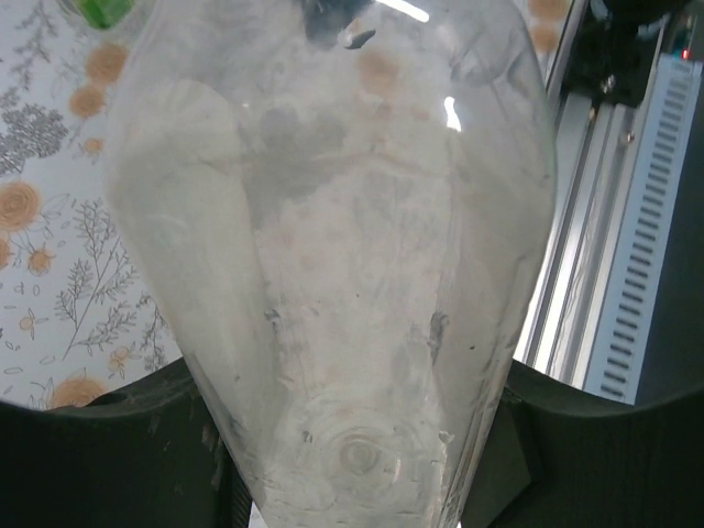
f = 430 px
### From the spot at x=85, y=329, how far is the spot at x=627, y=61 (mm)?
about 514mm

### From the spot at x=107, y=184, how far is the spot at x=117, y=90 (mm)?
about 88mm

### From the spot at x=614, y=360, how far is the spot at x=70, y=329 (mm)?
about 419mm

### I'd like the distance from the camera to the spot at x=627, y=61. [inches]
about 15.2in

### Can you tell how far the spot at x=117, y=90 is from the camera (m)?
about 0.371m

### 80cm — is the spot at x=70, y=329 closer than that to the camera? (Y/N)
Y

